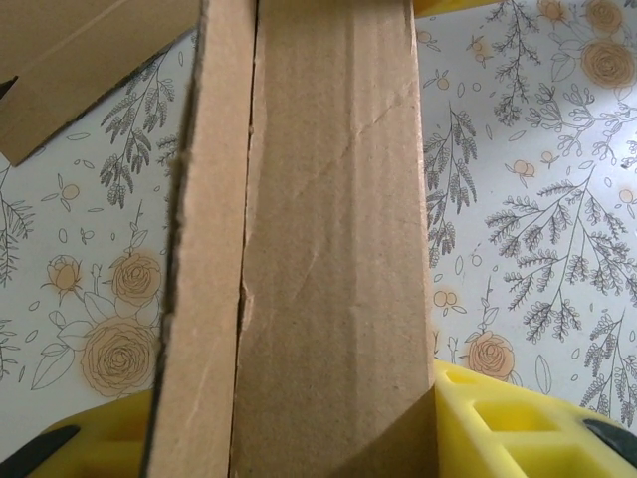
Measure how far the spot at x=561, y=136 and the doubled cardboard wall @ x=328, y=249 are from each other. Give it in centimeters. Answer: 24.5 cm.
Tell me how far into the scene the doubled cardboard wall @ x=328, y=249 sits, measured from the camera. Give it in centimeters. Answer: 7.4 cm.
Please tell me whether the spot at x=280, y=52 or the spot at x=125, y=345 is farther from the camera. Answer: The spot at x=125, y=345.
The spot at x=615, y=67 or the spot at x=329, y=44: which one is nearer the camera? Answer: The spot at x=329, y=44.
how far between the spot at x=615, y=67 and the spot at x=561, y=219
Give it in centimeters. Answer: 12.4 cm.
How far is the spot at x=137, y=143 from where the picture was taken in centimeters? Answer: 23.0 cm.
What's the as-the-crow-flies distance from the spot at x=280, y=52 to the spot at x=137, y=143 in centimeters? Answer: 17.9 cm.
